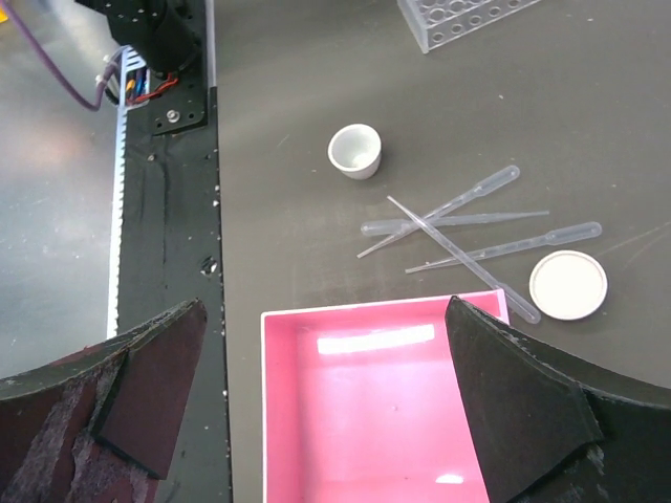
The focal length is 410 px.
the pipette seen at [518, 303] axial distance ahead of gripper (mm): 98
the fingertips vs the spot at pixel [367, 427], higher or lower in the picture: higher
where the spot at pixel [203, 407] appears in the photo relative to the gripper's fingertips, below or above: below
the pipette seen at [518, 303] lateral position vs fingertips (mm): right by 149
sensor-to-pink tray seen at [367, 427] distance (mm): 325
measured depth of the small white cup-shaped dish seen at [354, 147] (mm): 374
